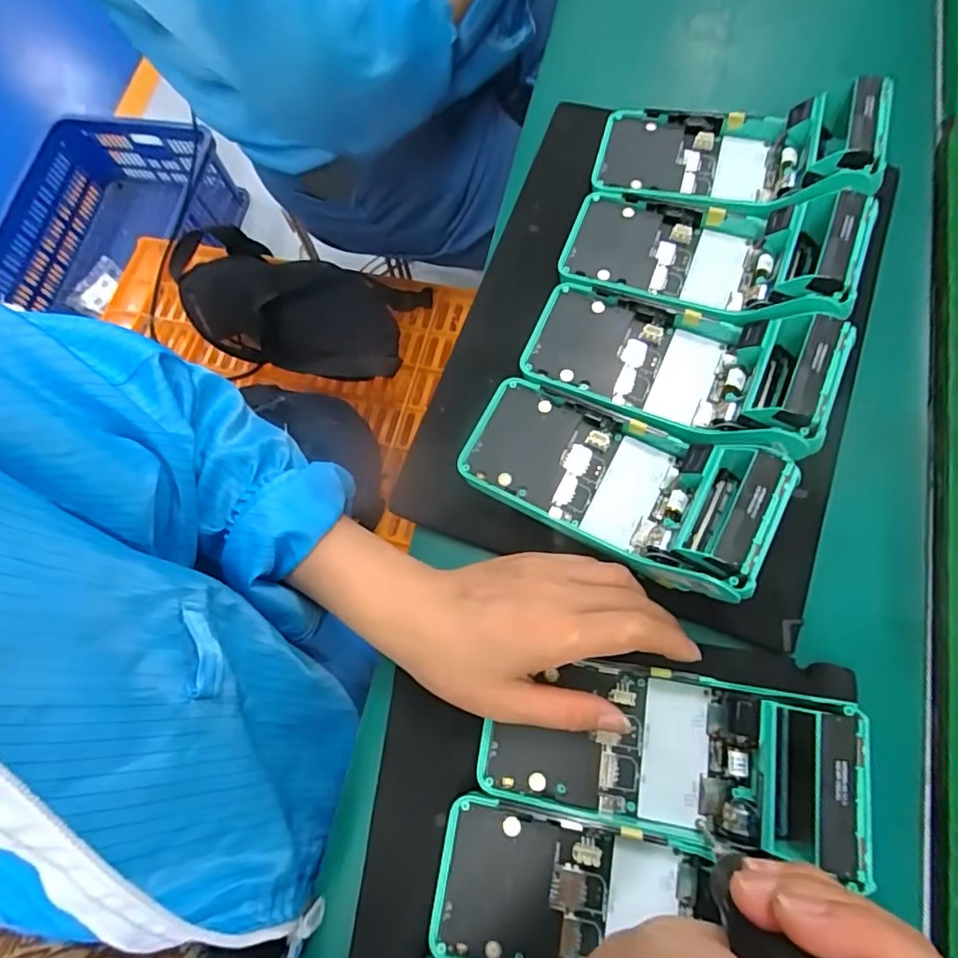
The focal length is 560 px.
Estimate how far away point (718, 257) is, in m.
0.312
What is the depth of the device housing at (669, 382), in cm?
32.5
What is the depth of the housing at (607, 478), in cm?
30.8
